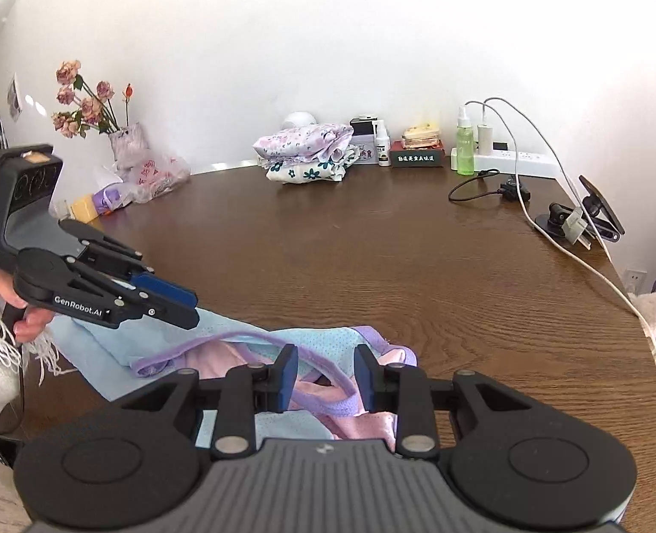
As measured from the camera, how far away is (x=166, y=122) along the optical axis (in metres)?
0.896

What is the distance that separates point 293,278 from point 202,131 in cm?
77.1

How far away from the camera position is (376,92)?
63.5 centimetres

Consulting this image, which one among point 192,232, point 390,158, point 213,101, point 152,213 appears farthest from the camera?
point 213,101

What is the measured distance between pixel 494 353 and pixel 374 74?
635 millimetres

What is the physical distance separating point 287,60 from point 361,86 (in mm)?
200

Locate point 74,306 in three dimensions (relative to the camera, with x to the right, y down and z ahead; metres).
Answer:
(-0.159, 0.024, 0.151)

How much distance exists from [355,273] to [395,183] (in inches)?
10.70

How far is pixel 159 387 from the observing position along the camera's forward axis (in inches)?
2.94

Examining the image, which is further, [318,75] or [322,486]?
[318,75]

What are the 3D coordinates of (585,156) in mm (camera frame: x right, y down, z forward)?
(565, -247, 497)

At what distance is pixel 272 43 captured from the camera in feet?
2.105

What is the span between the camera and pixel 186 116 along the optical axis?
85.5 centimetres

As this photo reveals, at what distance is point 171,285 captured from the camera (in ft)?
0.770

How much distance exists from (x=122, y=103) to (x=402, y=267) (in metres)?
1.088

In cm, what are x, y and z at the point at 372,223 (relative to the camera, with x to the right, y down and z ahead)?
(5.9, -5.7, 41.6)

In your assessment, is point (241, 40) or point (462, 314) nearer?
point (462, 314)

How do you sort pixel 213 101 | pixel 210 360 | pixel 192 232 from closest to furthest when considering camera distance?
pixel 210 360, pixel 192 232, pixel 213 101

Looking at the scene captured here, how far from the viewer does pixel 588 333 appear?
194 millimetres

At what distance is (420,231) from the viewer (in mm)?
378

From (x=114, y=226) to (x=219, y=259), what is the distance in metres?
0.494

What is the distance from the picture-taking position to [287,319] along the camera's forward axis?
0.929 ft

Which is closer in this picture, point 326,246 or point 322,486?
point 322,486
